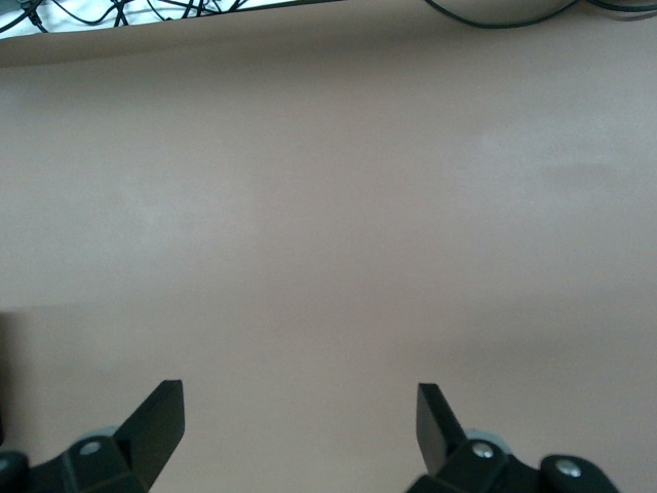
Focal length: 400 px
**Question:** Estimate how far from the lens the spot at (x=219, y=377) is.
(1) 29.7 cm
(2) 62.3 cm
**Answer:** 2

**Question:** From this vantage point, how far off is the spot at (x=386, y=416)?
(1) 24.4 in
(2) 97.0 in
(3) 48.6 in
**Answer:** 1

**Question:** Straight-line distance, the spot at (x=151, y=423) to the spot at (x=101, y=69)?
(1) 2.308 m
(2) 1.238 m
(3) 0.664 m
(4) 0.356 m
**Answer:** 3

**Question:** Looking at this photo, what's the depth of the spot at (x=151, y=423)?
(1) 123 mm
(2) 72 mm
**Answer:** 1

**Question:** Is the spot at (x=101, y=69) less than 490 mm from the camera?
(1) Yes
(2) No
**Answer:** 2

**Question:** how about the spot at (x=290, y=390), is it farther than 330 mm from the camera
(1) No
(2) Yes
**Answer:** 2

